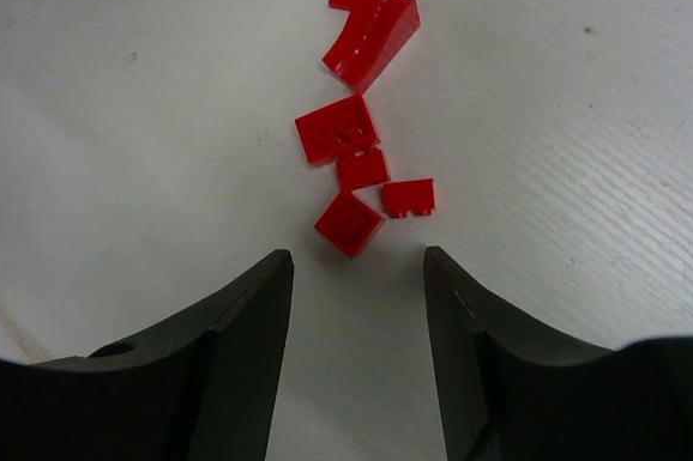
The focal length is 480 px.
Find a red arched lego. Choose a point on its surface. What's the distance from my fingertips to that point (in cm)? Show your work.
Where the fingertips would meet: pixel (357, 258), depth ≈ 14.9 cm
Red arched lego: pixel (384, 19), depth ≈ 15.0 cm
Forward = object depth - fingertip depth = 15.0 - 14.9 = 0.1 cm
Right of the fingertips ≈ 0.8 cm
Down from the fingertips ≈ -7.6 cm
Straight-line distance = √(forward² + right² + down²) = √(0.1² + 0.8² + (-7.6)²) = 7.6 cm
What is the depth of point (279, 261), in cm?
13.2
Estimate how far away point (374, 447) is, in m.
0.152
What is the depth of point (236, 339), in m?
0.091
